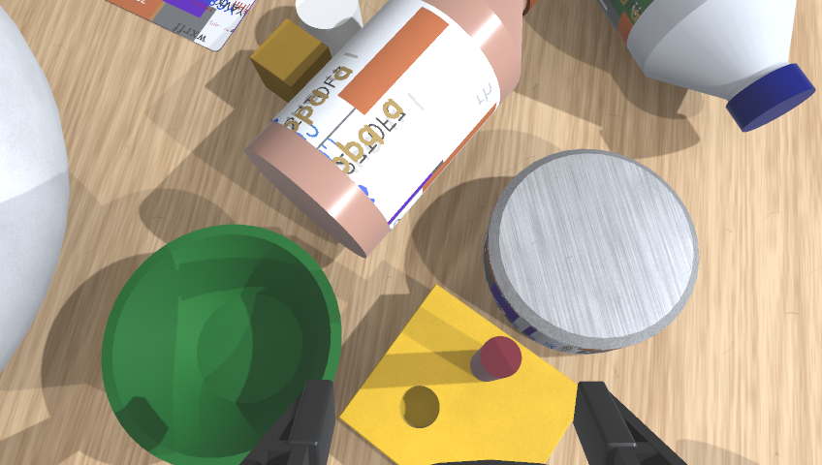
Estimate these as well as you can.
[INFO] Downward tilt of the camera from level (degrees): 74 degrees
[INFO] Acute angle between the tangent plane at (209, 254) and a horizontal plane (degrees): 61 degrees
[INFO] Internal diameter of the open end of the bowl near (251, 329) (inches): 3.3 inches
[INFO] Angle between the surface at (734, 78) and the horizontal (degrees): 69 degrees
